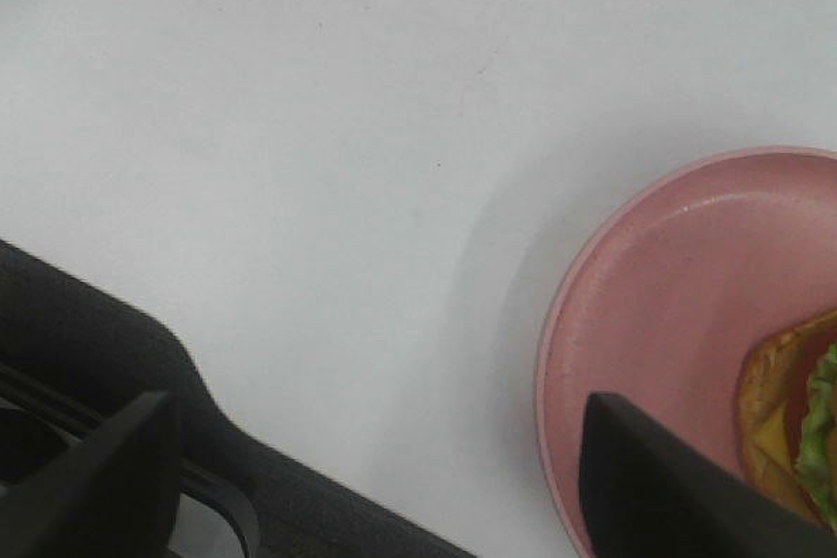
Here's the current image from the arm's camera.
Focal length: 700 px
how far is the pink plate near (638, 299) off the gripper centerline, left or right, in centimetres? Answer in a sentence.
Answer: The lateral shift required before the jaws line up with the pink plate near (638, 299) is 11.2 cm right.
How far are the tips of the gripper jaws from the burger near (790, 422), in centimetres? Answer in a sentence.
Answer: The burger near (790, 422) lies roughly 20.3 cm from the fingertips.
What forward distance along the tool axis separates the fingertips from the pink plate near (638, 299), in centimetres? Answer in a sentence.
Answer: Along the tool axis, the pink plate near (638, 299) sits beyond the tool tip by 17.2 cm.
